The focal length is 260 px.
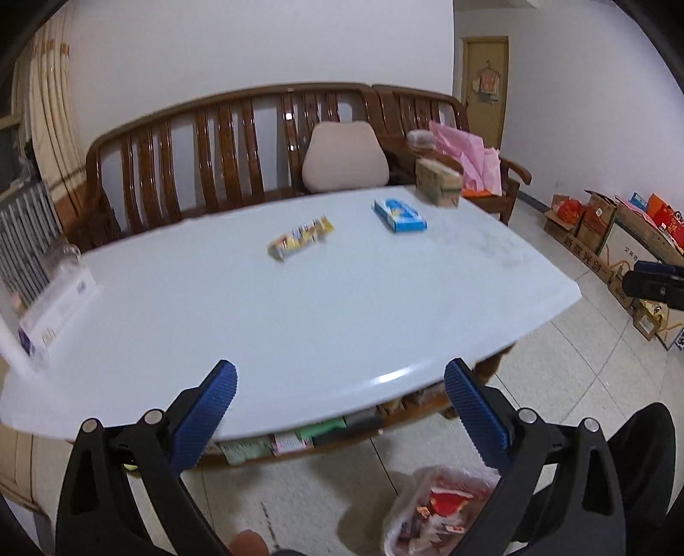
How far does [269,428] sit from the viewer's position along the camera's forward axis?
0.197 m

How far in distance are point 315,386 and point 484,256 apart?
335 millimetres

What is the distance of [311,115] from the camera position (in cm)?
119.1

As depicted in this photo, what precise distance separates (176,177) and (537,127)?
10.210ft

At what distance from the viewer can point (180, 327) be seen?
10.93 inches

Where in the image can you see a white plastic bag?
(431, 510)

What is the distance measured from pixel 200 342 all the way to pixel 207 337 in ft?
0.036

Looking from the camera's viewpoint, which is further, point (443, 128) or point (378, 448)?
point (443, 128)

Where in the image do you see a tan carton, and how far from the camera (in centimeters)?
(439,181), 49.1 centimeters

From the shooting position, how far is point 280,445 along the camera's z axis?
0.456m

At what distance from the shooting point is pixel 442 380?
0.783ft

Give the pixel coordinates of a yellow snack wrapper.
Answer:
[300,238]

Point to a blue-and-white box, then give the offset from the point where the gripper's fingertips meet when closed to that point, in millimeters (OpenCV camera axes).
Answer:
(400, 215), offset (107, -161, 311)

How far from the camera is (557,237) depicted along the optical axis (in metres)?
1.561

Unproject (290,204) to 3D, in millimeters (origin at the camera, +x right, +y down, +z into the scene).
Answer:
(-108, -182, 546)

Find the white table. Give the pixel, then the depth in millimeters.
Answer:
[299,325], 284 millimeters

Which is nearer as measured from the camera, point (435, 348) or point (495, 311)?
point (435, 348)

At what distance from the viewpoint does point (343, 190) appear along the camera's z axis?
1.201 meters

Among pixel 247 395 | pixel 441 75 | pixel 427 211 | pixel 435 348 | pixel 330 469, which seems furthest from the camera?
pixel 441 75

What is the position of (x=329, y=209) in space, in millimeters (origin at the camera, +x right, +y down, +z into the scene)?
(-21, -160, 518)

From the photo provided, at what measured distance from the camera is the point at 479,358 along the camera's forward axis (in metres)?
0.249

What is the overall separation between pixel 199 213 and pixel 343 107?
0.993 metres
